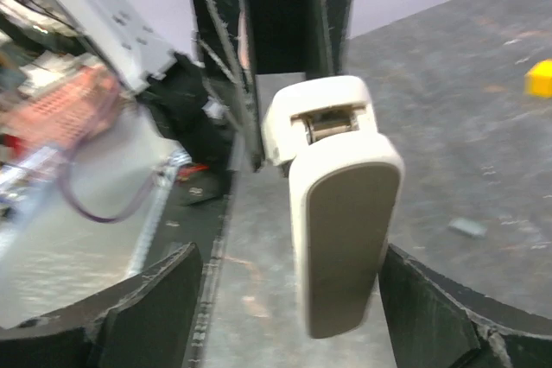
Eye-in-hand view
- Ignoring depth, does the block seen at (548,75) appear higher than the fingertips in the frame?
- yes
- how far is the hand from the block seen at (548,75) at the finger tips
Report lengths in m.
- 0.369 m
